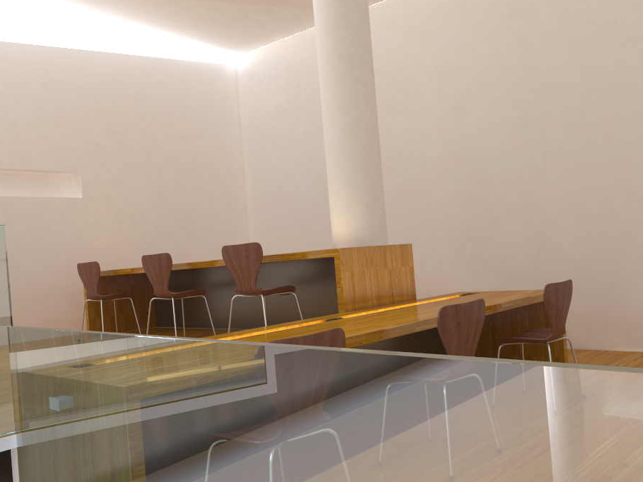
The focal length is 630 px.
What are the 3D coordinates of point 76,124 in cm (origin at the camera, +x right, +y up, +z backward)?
(-252, 120, -647)

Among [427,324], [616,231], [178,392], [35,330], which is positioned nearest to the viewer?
[178,392]

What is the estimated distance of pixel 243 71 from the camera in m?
8.06

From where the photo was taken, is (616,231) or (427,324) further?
(616,231)

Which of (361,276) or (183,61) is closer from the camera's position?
(361,276)

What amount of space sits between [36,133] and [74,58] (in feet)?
3.07

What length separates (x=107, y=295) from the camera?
5.39 metres

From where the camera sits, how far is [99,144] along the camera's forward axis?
6644mm

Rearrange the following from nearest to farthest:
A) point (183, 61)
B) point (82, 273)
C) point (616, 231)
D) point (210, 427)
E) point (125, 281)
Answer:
point (210, 427) < point (616, 231) < point (82, 273) < point (125, 281) < point (183, 61)

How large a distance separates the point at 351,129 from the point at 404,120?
6.12 feet

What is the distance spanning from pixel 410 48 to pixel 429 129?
848 mm

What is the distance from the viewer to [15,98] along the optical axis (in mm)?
6027

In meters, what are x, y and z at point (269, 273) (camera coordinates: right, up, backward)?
(-0.43, -0.27, -5.23)

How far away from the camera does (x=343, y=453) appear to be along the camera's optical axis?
3.43 feet

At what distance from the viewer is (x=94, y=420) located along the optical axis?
1769mm

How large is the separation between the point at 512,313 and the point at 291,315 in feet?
5.61

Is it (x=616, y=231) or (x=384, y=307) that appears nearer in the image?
(x=384, y=307)

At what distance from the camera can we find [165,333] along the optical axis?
5632 millimetres

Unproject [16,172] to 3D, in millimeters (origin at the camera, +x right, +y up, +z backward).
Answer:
(-2981, 671, -6141)

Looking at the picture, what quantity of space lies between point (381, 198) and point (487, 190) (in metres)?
1.51

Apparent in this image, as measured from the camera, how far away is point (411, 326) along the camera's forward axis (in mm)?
2886

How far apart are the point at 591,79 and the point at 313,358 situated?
16.2ft

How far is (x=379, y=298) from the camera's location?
13.1 feet
